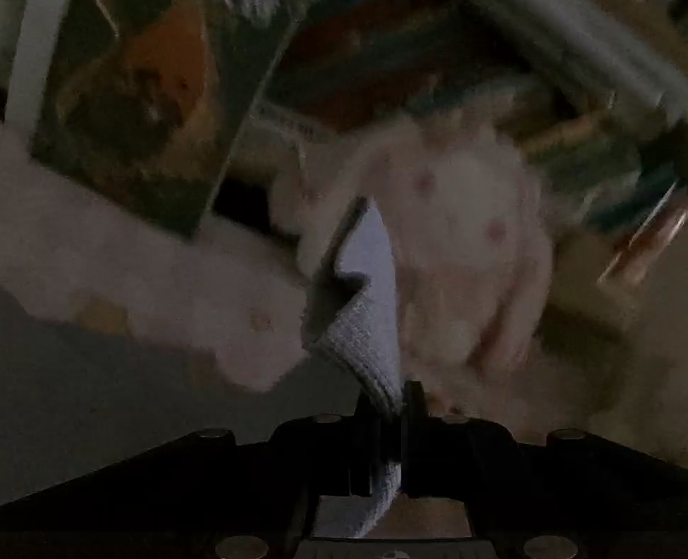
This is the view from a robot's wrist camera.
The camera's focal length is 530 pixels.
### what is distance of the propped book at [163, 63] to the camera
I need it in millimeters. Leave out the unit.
333

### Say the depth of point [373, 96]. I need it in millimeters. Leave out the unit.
454

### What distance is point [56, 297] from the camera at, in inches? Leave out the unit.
11.4

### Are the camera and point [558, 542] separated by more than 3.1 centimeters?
yes

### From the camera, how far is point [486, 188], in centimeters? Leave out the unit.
35.4

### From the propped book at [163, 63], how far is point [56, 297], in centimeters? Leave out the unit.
17.3

